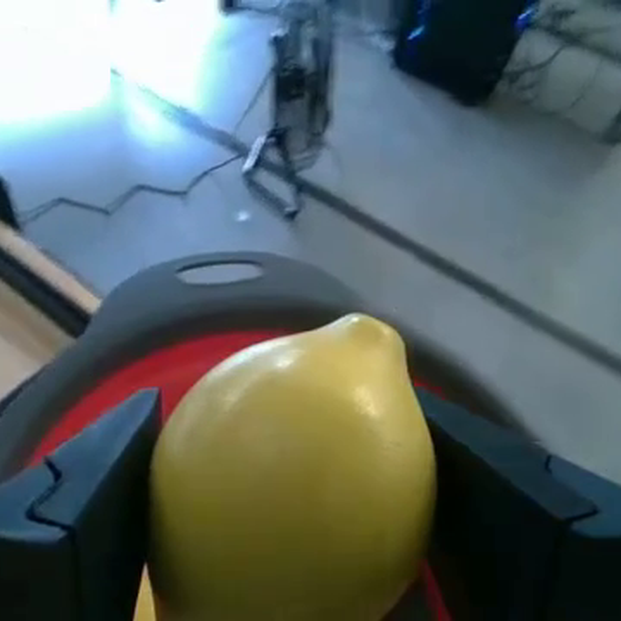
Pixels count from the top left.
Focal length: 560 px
What is the Euclidean distance from the gripper fingertips to the lemon @ [264, 502]? No need to be exact.
Distance from the claw tips to the lemon @ [264, 502] is estimated at 4 centimetres.
